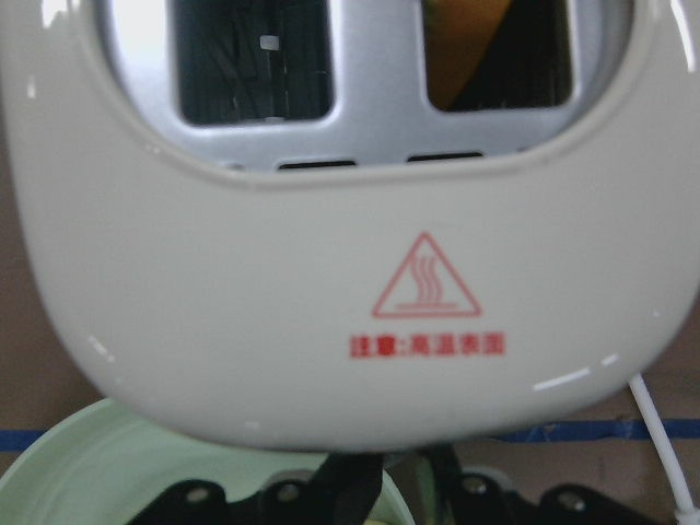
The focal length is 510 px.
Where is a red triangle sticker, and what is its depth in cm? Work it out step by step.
Position in the image: (427, 289)
Endpoints: (427, 233), (427, 317)
Apparent span = 317 - 233 = 84 px
Physical span ≈ 1.4 cm
Depth = focal length * physical span / apparent span = 510 * 1.4 / 84 = 8.5 cm
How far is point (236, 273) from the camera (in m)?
0.081
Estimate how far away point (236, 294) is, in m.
0.081
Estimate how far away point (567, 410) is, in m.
0.088
